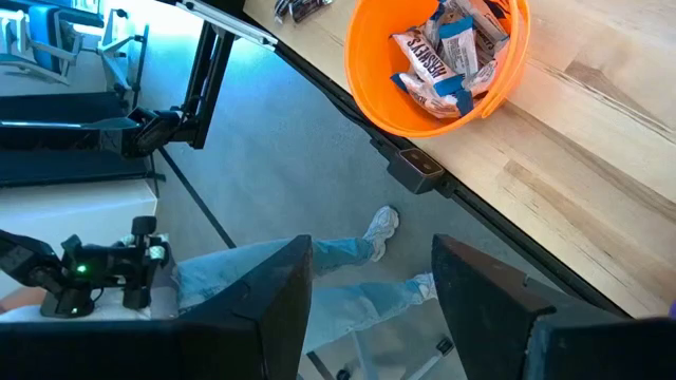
the orange basket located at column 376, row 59 distance from fingertips:
27.2 centimeters
